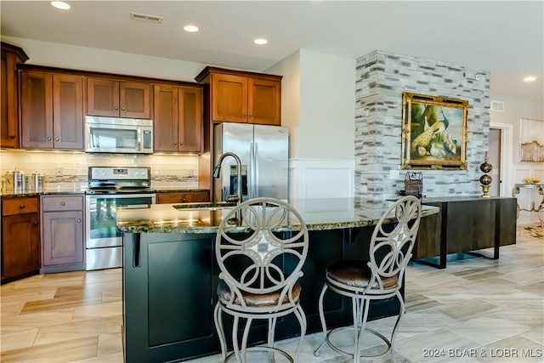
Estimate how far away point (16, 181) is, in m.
4.00
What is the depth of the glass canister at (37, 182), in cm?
415.6
